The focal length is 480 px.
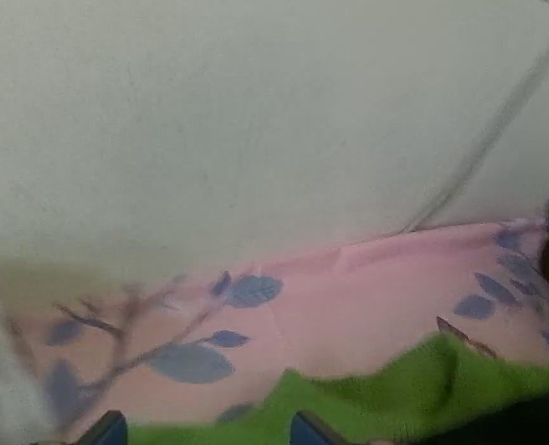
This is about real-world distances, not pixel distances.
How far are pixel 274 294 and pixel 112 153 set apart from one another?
0.156m

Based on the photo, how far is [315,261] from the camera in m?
0.360

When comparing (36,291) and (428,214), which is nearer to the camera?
(36,291)

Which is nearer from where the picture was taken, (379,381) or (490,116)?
(379,381)

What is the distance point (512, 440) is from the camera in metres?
0.227

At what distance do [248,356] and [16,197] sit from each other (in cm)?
17.5

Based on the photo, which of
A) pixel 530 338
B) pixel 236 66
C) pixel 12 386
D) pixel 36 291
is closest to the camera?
pixel 12 386

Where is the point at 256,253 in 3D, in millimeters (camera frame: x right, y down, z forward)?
(-14, 23, 348)

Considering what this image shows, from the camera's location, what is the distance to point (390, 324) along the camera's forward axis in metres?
0.331

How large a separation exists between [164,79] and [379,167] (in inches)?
6.73

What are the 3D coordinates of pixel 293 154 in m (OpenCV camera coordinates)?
(0.013, -0.045, 0.306)

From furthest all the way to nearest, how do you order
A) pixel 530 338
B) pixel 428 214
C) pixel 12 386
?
pixel 428 214, pixel 530 338, pixel 12 386

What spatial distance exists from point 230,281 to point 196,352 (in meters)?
0.065

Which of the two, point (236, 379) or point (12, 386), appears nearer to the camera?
point (12, 386)

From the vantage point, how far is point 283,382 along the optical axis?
0.250m

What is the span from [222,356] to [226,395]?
0.098ft

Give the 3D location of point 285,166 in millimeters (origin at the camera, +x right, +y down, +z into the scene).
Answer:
(8, -37, 310)

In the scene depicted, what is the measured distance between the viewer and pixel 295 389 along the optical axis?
245mm

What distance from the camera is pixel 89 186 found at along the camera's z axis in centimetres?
26.0

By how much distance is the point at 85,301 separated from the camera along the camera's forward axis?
30.4 centimetres

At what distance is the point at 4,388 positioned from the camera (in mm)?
203

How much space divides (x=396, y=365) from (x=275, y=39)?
204 mm

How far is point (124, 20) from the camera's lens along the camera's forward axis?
0.213 m
